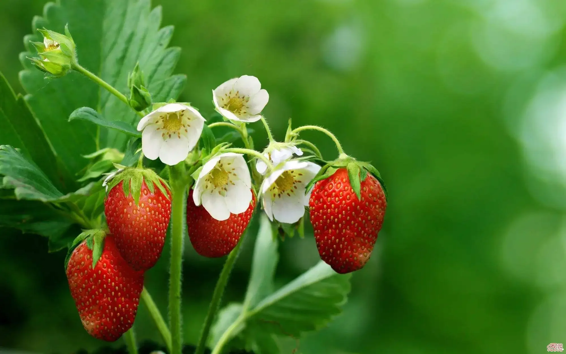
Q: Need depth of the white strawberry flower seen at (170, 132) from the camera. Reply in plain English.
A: From the look of it, the white strawberry flower seen at (170, 132) is 0.258 metres from the camera.
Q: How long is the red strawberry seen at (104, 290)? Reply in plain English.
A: The estimate for the length of the red strawberry seen at (104, 290) is 0.035 metres.
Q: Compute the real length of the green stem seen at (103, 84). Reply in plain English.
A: The actual length of the green stem seen at (103, 84) is close to 0.029 metres.
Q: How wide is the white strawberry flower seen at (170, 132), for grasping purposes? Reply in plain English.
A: For the white strawberry flower seen at (170, 132), the width is 0.023 metres.
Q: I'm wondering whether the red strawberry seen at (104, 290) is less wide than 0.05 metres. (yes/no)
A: Yes.
